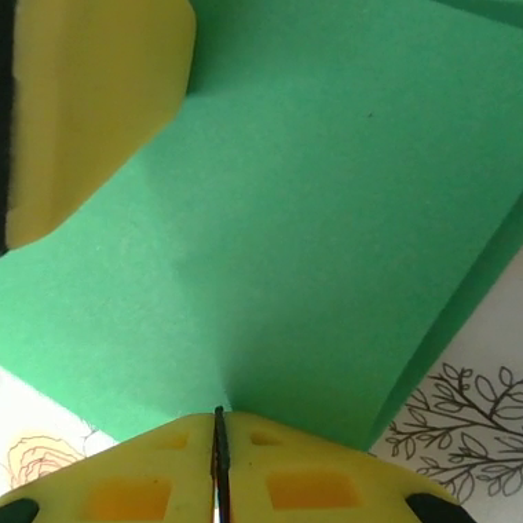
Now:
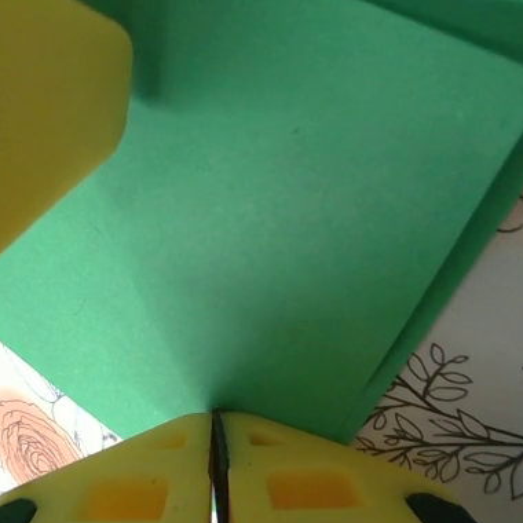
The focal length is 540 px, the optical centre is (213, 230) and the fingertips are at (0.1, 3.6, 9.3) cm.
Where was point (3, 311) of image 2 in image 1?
[29, 339]
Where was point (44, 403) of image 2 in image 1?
[75, 439]
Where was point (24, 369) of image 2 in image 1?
[50, 406]
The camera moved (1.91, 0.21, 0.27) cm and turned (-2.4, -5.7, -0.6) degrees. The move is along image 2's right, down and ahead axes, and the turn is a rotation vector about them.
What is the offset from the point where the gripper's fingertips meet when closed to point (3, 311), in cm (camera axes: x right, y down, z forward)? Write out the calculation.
Match in image 1: (29, 339)
Lens distortion: small
Corrected for the turn = (29, 339) rotated by (2.4, 5.7, 0.6) degrees = (87, 311)
Parallax in x = 87 - 3 = 84 px
Pixels from centre = 87 - 213 = -126 px
Depth = (focal length · move right - pixels from centre · move ahead) / parallax = (540 · 1.91 - (-126) · 0.27) / 84 = (1031.4 - (-34.02)) / 84 = 1065.42 / 84 = 12.7 cm
Right of the camera = (x - centre x) · depth / focal length = (3 - 213) · 12.7 / 540 = -4.9 cm
Down from the camera = (y - centre y) · depth / focal length = (311 - 230) · 12.7 / 540 = 1.9 cm
Offset = (right, down, depth) - fingertips = (-4.9, 1.9, 12.7) - (0.1, 3.6, 9.3) = (-5.0, -1.7, 3.4) cm
If I closed now, would that point be between the fingertips? no
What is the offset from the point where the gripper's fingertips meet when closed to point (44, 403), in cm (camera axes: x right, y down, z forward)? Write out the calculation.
Match in image 1: (75, 439)
Lens distortion: small
Corrected for the turn = (75, 439) rotated by (2.4, 5.7, 0.6) degrees = (131, 408)
Parallax in x = 131 - 44 = 87 px
Pixels from centre = 131 - 213 = -82 px
Depth = (focal length · move right - pixels from centre · move ahead) / parallax = (540 · 1.91 - (-82) · 0.27) / 87 = (1031.4 - (-22.14)) / 87 = 1053.54 / 87 = 12.1 cm
Right of the camera = (x - centre x) · depth / focal length = (44 - 213) · 12.1 / 540 = -3.8 cm
Down from the camera = (y - centre y) · depth / focal length = (403 - 230) · 12.1 / 540 = 3.9 cm
Offset = (right, down, depth) - fingertips = (-3.8, 3.9, 12.1) - (0.1, 3.6, 9.3) = (-3.9, 0.3, 2.8) cm
If I closed now, would that point be between the fingertips? no
